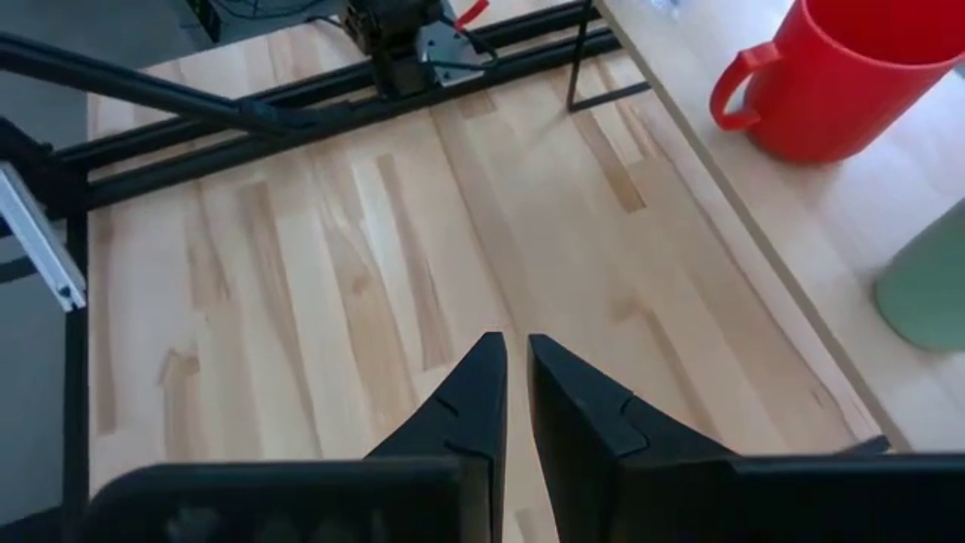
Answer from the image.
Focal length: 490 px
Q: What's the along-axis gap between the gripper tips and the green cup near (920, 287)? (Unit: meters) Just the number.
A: 0.131
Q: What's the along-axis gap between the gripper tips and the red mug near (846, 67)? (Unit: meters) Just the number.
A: 0.174
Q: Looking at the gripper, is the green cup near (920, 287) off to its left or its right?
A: right
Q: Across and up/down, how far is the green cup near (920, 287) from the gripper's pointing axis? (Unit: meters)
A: 0.211 right, then 0.038 down
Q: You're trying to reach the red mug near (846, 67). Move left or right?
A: right
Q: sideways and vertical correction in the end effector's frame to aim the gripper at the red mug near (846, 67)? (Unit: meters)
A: 0.177 right, then 0.066 up
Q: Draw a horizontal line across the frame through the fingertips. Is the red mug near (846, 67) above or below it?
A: above
